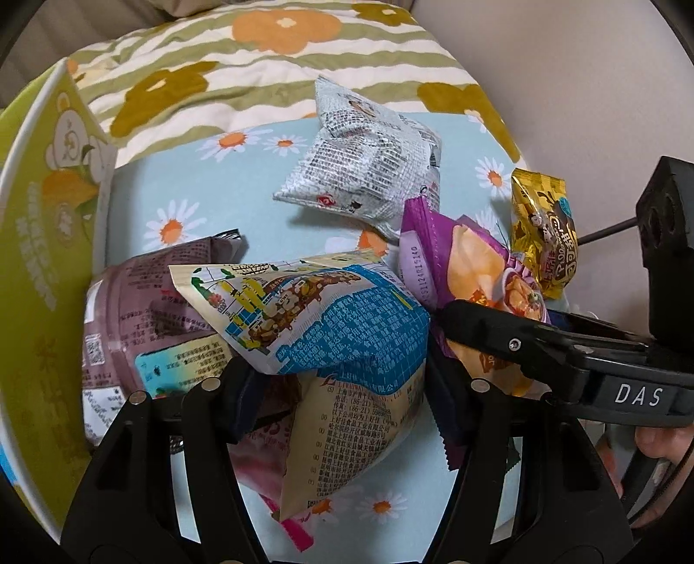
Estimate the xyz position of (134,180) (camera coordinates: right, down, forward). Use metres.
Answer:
(-0.184, -0.074, 0.168)

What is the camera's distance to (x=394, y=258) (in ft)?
0.594

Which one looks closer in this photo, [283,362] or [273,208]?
[283,362]

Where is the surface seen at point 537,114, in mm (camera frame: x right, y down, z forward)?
(538, -430, 519)

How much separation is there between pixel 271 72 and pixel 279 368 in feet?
1.918

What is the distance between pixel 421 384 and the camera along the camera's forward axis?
87 millimetres

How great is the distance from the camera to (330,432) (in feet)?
0.221

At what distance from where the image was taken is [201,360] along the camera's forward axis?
9.1 centimetres

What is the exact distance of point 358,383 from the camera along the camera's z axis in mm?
73

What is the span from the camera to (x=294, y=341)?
2.89 inches

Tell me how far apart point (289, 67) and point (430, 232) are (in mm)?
555

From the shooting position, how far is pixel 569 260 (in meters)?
0.163

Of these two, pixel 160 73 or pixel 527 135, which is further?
pixel 527 135

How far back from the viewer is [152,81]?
0.380 meters

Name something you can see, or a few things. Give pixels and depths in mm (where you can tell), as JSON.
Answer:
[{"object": "green cardboard box", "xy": [44, 260]}, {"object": "silver-white bag", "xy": [369, 174], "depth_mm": 136}, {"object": "blue daisy-print cloth", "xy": [260, 226], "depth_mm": 172}, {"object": "blue-and-cream snack bag", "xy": [338, 334], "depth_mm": 76}, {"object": "striped flower quilt", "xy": [260, 65], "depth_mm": 434}, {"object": "brown-purple bag", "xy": [152, 313], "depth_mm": 88}]

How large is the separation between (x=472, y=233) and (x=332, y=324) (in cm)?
7.6

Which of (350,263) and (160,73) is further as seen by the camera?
(160,73)

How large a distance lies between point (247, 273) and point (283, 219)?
0.101 m
